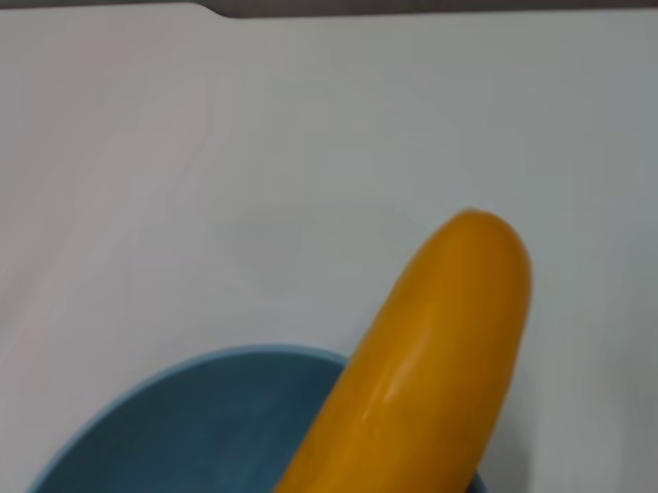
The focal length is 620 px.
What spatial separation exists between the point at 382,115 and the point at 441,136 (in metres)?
0.045

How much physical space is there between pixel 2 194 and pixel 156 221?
13.4 cm

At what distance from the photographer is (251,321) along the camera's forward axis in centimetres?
32.8

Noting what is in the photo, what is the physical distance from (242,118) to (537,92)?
19.8 cm

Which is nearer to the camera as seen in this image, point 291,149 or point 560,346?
point 560,346

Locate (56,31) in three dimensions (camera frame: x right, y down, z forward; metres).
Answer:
(-0.257, -0.199, 0.577)

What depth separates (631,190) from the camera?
1.078ft

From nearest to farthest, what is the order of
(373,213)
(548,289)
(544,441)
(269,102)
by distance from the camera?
(544,441)
(548,289)
(373,213)
(269,102)

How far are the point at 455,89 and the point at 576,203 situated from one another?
12.2 centimetres

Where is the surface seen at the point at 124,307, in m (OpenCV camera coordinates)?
(-0.119, 0.034, 0.353)

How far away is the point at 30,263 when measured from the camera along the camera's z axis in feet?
1.289

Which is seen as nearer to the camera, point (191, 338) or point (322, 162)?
point (191, 338)

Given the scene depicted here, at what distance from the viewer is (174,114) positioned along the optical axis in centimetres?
45.9

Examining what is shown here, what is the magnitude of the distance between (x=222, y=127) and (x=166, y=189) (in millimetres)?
63

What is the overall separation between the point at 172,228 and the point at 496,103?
216 millimetres

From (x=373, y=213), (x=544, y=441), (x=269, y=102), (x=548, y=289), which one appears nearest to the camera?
(x=544, y=441)

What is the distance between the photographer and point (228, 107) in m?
0.451

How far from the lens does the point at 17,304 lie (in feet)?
1.222

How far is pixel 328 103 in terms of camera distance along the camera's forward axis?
0.429 m

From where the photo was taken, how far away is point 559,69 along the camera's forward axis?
1.309 feet

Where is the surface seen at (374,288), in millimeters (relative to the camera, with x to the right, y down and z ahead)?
(20, 21, 324)

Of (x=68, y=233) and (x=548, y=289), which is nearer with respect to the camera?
(x=548, y=289)

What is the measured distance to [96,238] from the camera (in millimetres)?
394
